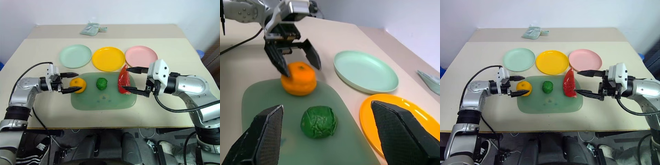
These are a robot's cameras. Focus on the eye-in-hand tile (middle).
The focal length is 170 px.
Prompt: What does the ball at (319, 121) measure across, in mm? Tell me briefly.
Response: Looks like 60 mm.

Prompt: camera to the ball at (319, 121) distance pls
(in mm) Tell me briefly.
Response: Maybe 266 mm.

